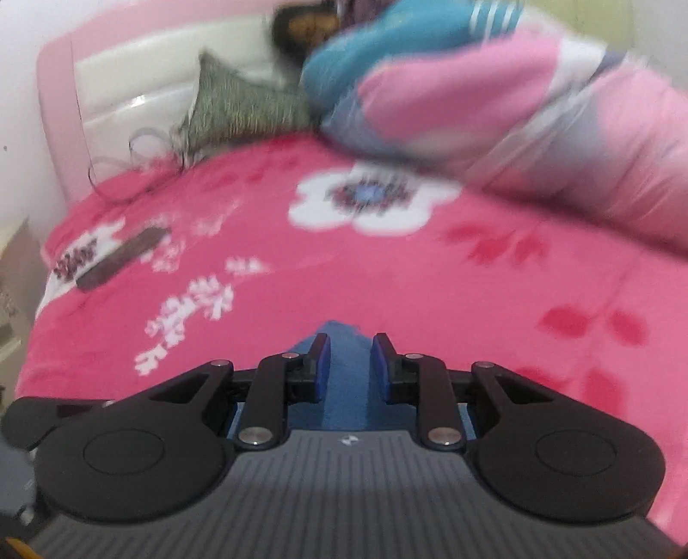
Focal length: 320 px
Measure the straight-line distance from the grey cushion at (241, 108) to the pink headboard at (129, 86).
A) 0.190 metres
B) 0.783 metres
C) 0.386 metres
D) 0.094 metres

C

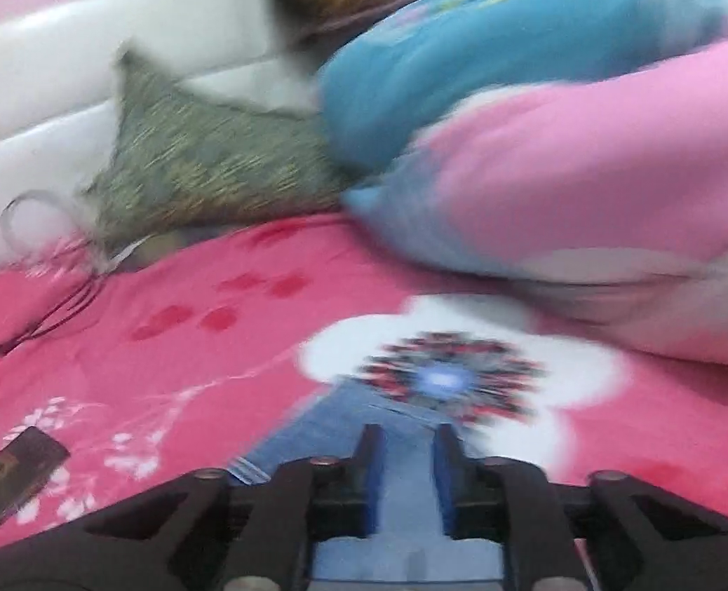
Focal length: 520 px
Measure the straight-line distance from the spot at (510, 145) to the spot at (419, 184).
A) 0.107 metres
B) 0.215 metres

A

